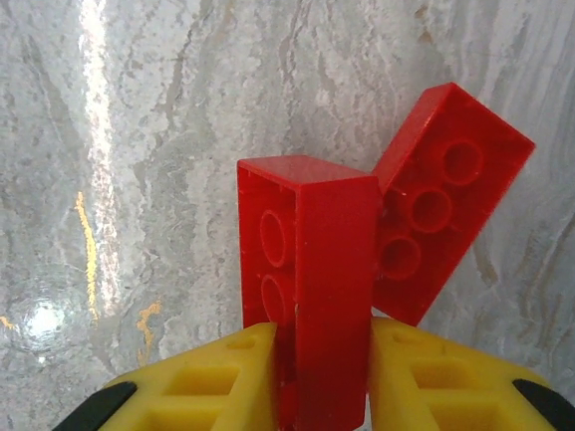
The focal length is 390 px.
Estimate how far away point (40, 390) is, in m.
0.12
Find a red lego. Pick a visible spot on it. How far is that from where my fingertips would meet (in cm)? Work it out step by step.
Where the fingertips would meet: at (324, 339), depth ~ 9.3 cm
Red lego: at (452, 159), depth ~ 11.1 cm
Ahead = object depth - fingertip depth = 11.1 - 9.3 = 1.8 cm
Right of the fingertips ~ 3.7 cm
Down from the fingertips ~ -4.5 cm
Total distance = sqrt(ahead**2 + right**2 + down**2) = sqrt(1.8**2 + 3.7**2 + (-4.5)**2) = 6.1 cm
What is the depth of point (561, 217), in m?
0.14
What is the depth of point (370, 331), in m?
0.09
